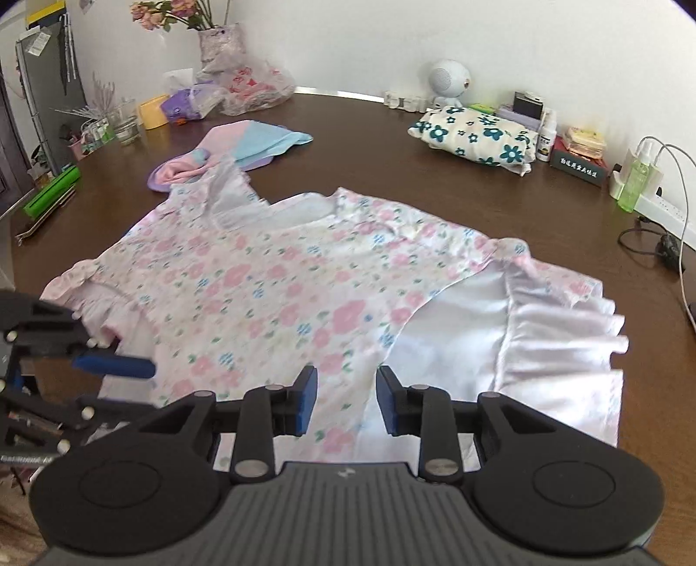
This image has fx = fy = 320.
<question>point (396, 523) vs the tabletop at (392, 161), which is further away</question>
<answer>The tabletop at (392, 161).</answer>
<question>What distance separates point (607, 392) from the camera? A rough figure will do.</question>
<answer>166 mm.</answer>
<question>Report the depth value at point (371, 364). A rough figure will do.</question>
<answer>206 mm.</answer>
<question>The dress at (270, 279) is how far from the camera? A rough figure will do.</question>
<answer>267 mm.</answer>
